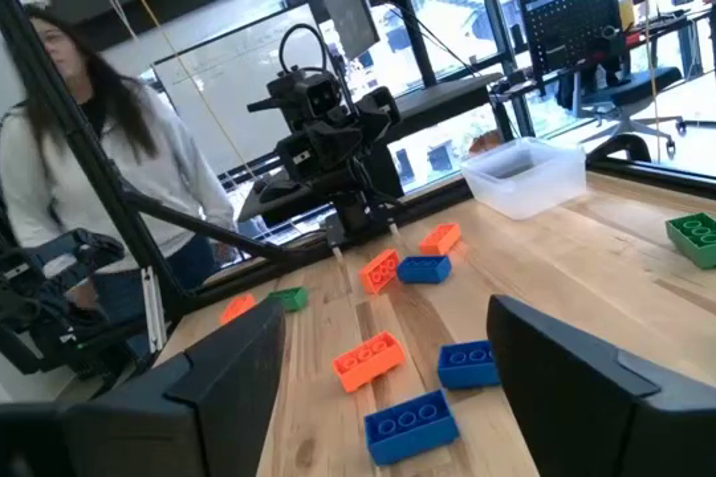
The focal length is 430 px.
**Right or left — which way should the gripper go to back away from the blue block seen at (411, 428)?**
Left.

**Is the green block seen at (708, 244) close enough for the gripper's fingertips, given they can travel 20 centimeters at most? (yes/no)**
No.

**As seen in the frame, should the blue block seen at (411, 428) be carried up or down to reach the green block seen at (708, 244)?**
Up.

